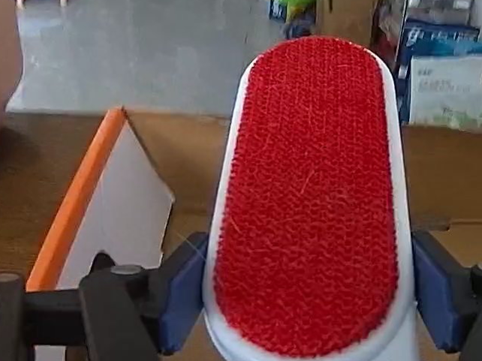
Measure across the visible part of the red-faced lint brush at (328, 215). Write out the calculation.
Real span ≈ 5.1 cm
Opposite edges: (211, 221), (408, 211)
Apparent span = sqrt((408 - 211)^2 + (221 - 211)^2) = 197 px
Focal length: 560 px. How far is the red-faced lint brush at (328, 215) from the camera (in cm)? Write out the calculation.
Distance from the camera = focal length * real span / apparent span = 560 * 5.1 / 197 = 14.5 cm
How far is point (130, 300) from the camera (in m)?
0.089
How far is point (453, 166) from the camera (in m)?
0.305
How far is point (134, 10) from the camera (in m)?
2.435
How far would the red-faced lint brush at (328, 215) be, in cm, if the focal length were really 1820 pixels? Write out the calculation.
Distance from the camera = focal length * real span / apparent span = 1820 * 5.1 / 197 = 47.1 cm
